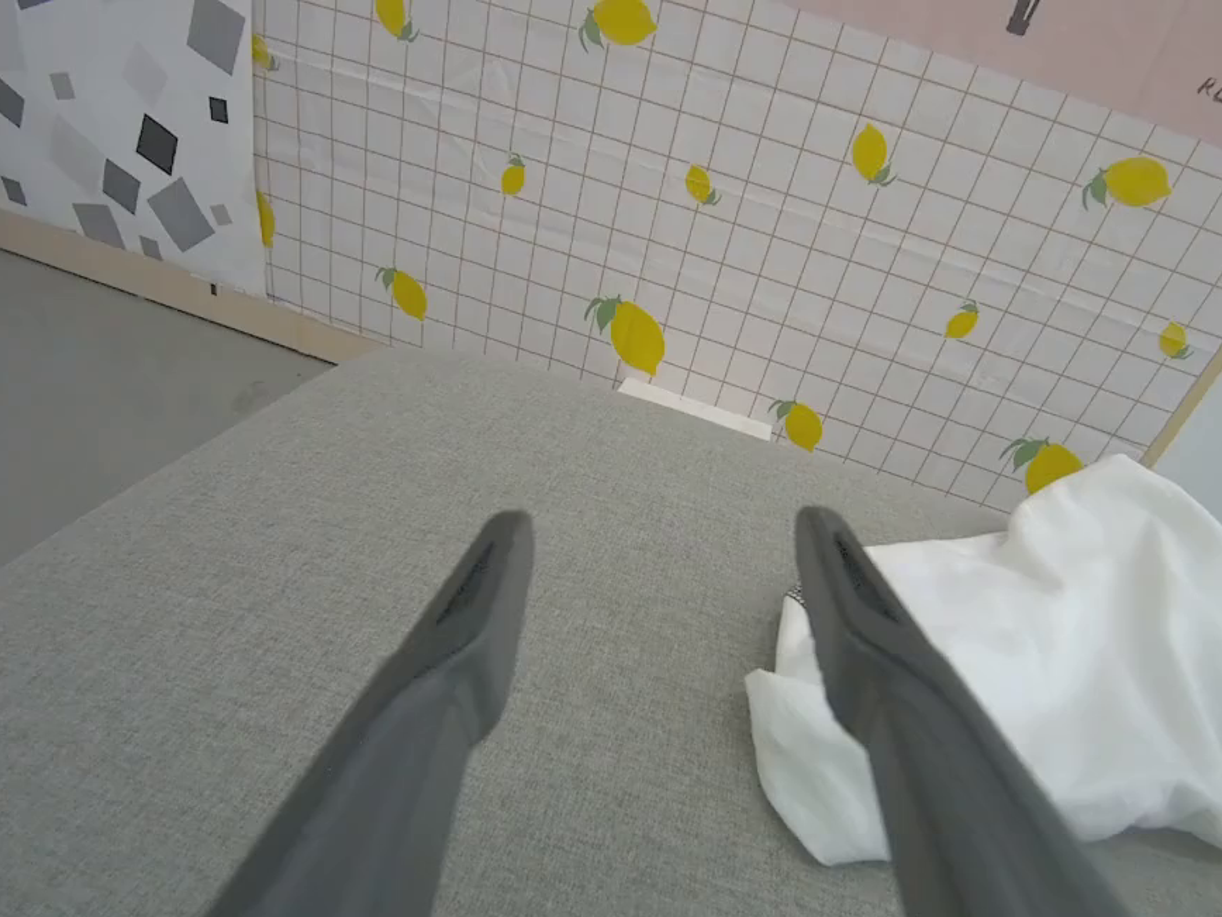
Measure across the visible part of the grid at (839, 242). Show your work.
Actual size ≈ 124.8 cm
Edges: (260, 85), (1217, 345)
Apparent size = √((1217 - 260)² + (345 - 85)²) = 992 px
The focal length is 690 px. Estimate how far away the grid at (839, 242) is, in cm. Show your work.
Depth = focal length · actual size / apparent size = 690 · 124.8 / 992 = 86.8 cm
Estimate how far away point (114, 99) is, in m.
0.954
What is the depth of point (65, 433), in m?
0.863
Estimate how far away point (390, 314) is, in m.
1.037
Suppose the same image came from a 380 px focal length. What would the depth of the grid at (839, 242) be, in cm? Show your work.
Depth = focal length · actual size / apparent size = 380 · 124.8 / 992 = 47.8 cm
